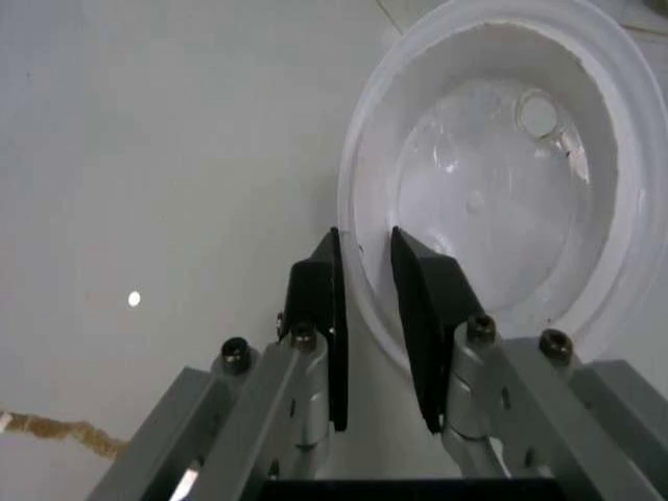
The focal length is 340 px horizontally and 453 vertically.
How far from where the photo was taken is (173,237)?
13.9 cm

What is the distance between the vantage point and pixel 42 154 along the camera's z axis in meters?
0.150

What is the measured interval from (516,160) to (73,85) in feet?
0.725

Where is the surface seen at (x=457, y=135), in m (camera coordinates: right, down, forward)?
(0.060, -0.041, 0.160)

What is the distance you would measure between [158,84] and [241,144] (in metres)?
0.060

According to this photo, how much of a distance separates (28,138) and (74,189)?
38mm

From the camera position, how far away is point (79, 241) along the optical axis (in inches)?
5.32

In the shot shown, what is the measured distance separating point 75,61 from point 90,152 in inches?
2.45

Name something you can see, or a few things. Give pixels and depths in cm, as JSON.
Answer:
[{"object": "round white translucent plastic lid", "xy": [500, 177], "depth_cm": 15.3}]

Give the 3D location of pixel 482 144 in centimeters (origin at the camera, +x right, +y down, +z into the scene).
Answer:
(7.1, -3.7, 15.8)

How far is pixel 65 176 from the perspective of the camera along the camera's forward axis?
0.476 ft

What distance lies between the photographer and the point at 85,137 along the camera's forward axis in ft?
0.514

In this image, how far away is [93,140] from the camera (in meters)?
0.156

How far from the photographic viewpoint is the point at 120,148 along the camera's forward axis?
15.5cm

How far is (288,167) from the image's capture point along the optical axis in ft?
0.512
